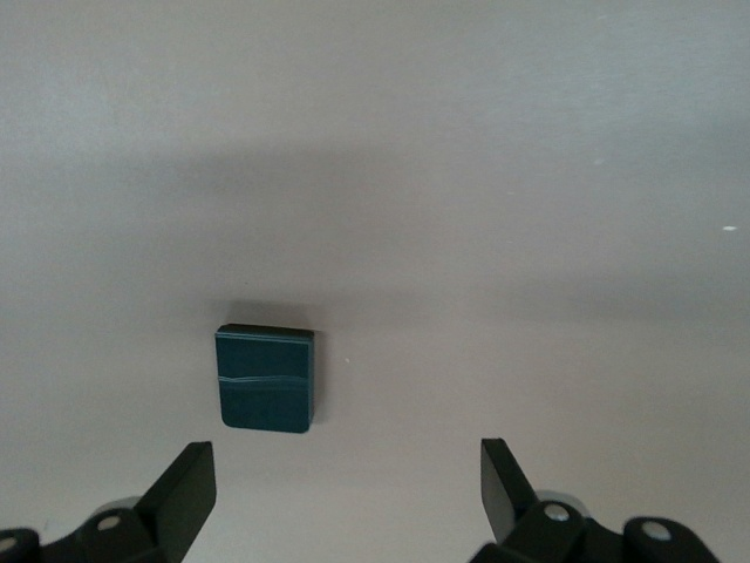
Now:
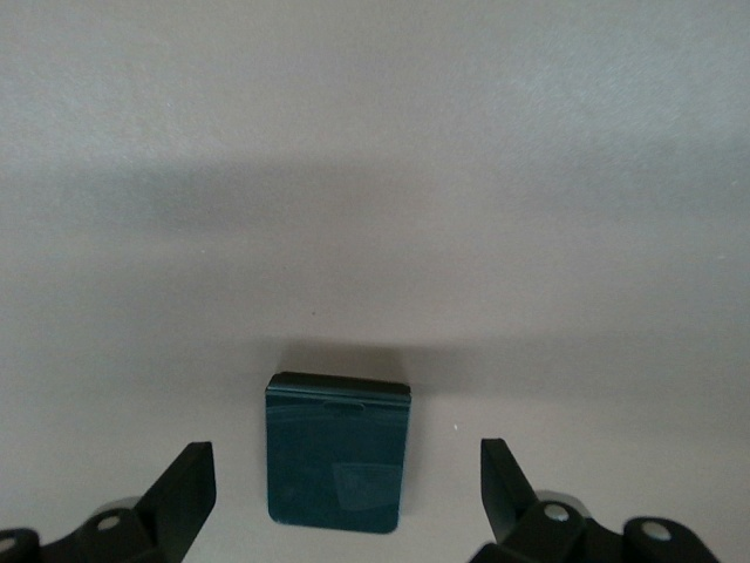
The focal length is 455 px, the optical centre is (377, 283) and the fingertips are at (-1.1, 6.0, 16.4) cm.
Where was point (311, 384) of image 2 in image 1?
[252, 330]
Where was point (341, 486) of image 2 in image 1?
[269, 399]
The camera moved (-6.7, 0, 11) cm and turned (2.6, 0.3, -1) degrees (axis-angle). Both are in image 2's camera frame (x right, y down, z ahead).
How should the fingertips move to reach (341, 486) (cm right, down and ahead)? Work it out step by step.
Same point in image 1: (269, 399)
Lens distortion: small
With the camera's turn undone = (269, 399) rotated by (-2.6, -0.3, 1) degrees = (263, 419)
Disparity in x = 263 − 341 = -78 px
Pixels from centre = 263 − 377 = -114 px
Depth = (focal length × move right − pixels from centre × move ahead) ÷ disparity = (455 × (-6.7) − (-114) × 11) ÷ (-78) = (-3048.5 − (-1254)) ÷ (-78) = -1794.5 ÷ (-78) = 23.0 cm
Right of the camera = (x − centre x) × depth ÷ focal length = (341 − 377) × 23.0 ÷ 455 = -1.8 cm
Down from the camera = (y − centre y) × depth ÷ focal length = (486 − 283) × 23.0 ÷ 455 = 10.3 cm
From the fingertips = (right, down, depth) − fingertips = (-1.8, 10.3, 23.0) − (-1.1, 6.0, 16.4) = (-0.7, 4.3, 6.6) cm
Would closing now pinch that exact spot? no
